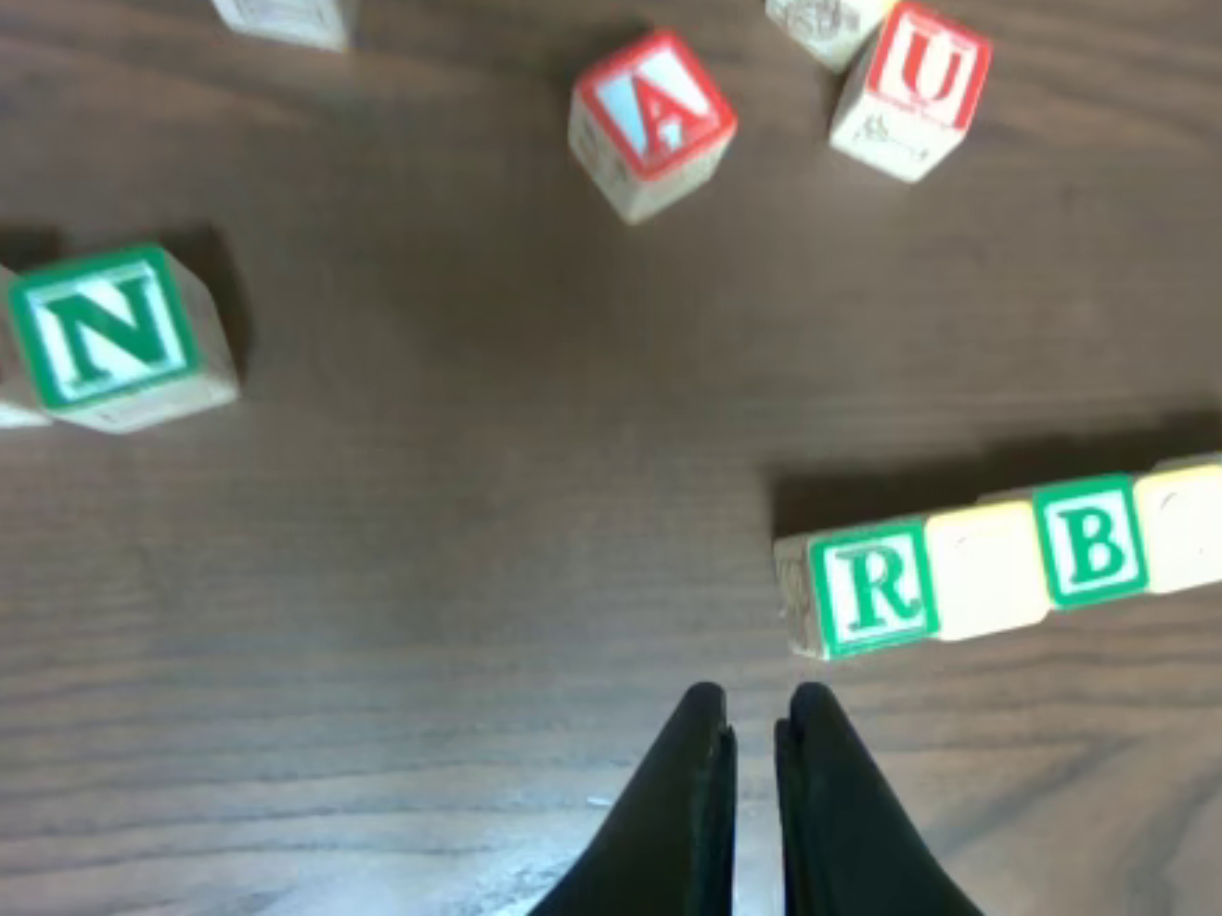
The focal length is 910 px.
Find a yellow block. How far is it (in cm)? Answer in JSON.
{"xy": [981, 541], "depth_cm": 22.0}
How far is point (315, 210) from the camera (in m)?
0.221
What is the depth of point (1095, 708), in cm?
25.6
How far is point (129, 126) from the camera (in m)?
0.213
